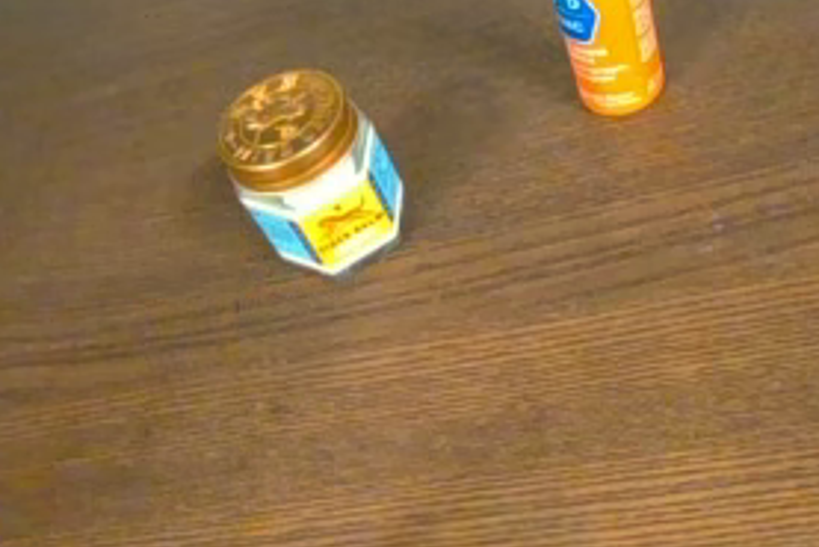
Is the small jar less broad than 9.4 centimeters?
Yes.

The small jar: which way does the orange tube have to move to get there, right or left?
Left.

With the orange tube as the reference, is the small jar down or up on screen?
Down.

